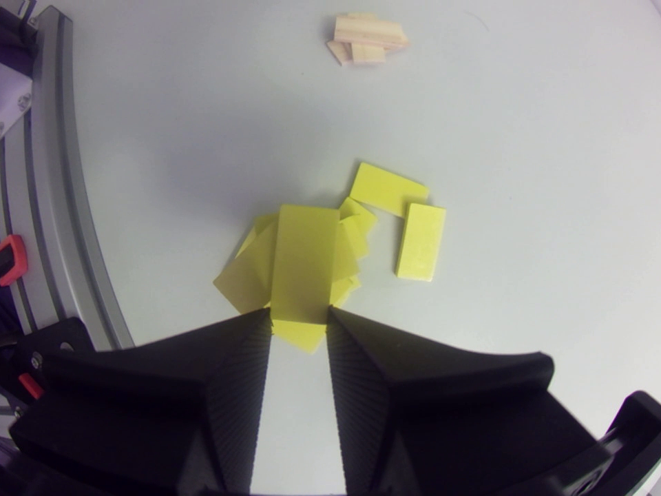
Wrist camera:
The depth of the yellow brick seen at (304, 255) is 125 millimetres.
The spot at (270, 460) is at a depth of 184 millimetres.
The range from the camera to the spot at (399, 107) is 174 millimetres.
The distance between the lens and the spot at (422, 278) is 172 millimetres.
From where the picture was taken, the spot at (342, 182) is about 175 millimetres away.
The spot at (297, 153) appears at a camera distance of 174 millimetres.
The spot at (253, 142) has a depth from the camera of 173 millimetres.
